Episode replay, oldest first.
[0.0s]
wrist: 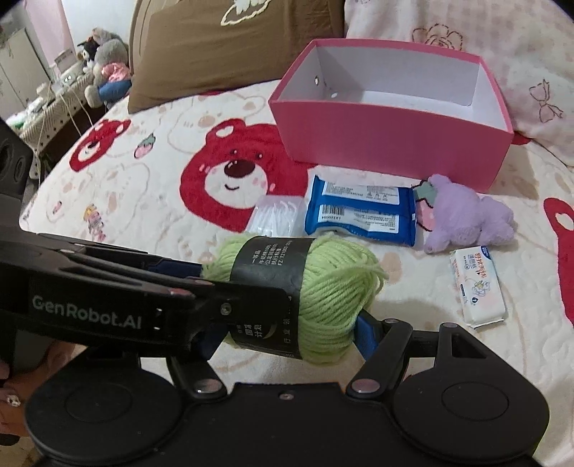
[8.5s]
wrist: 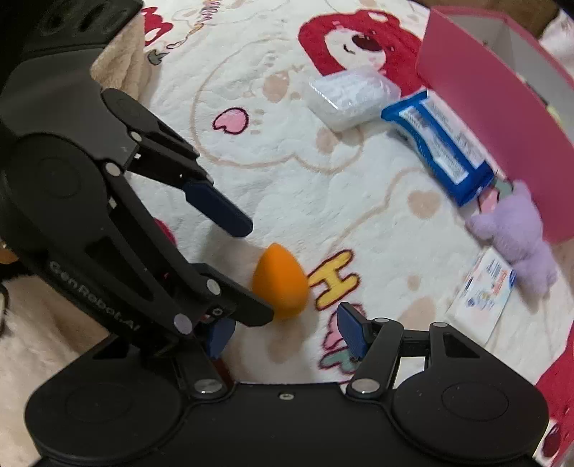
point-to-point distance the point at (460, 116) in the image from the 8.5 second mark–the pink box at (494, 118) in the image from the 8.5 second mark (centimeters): 5.9
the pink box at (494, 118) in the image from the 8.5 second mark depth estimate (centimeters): 19.7
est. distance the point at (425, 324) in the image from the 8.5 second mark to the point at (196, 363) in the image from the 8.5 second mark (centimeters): 19.8
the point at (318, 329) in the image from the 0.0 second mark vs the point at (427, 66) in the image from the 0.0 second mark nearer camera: point at (318, 329) in the image from the 0.0 second mark
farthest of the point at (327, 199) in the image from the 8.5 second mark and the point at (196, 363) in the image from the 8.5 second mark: point at (327, 199) in the image from the 8.5 second mark
